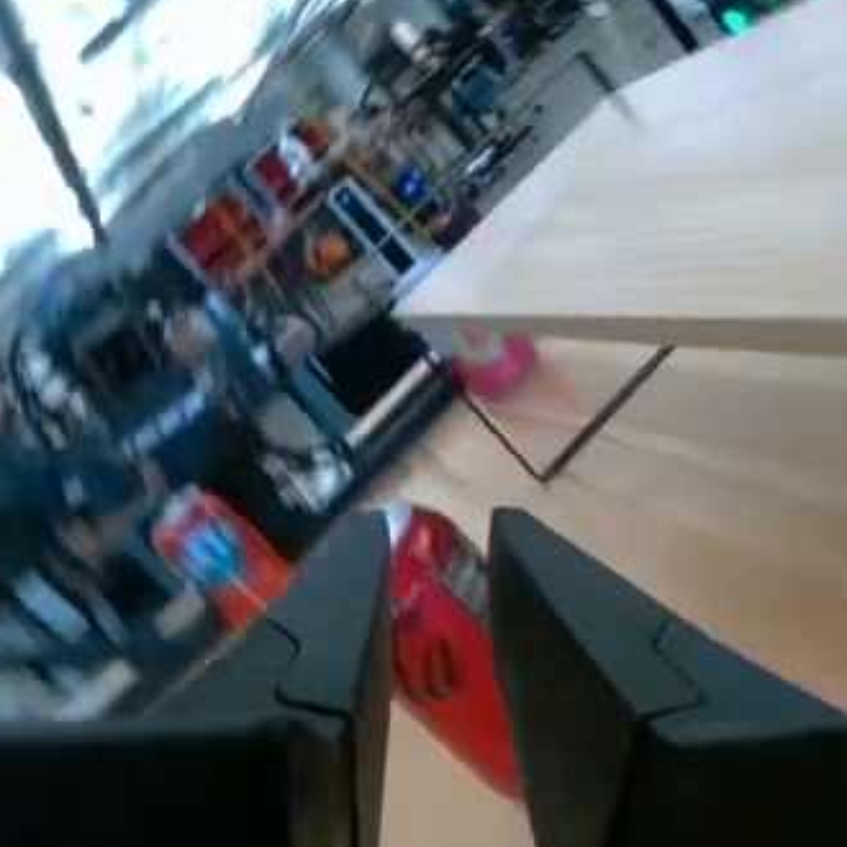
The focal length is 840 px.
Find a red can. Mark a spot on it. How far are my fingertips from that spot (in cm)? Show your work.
Where the fingertips would meet: at (450, 546), depth ≈ 10.9 cm
Red can: at (440, 632), depth ≈ 29.5 cm
Forward = object depth - fingertip depth = 29.5 - 10.9 = 18.6 cm
Right of the fingertips ≈ 1.4 cm
Down from the fingertips ≈ 6.2 cm
Distance = √(forward² + right² + down²) = √(18.6² + 1.4² + 6.2²) = 19.7 cm
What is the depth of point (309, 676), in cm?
6.3
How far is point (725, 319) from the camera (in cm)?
20.1
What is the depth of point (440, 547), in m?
0.303
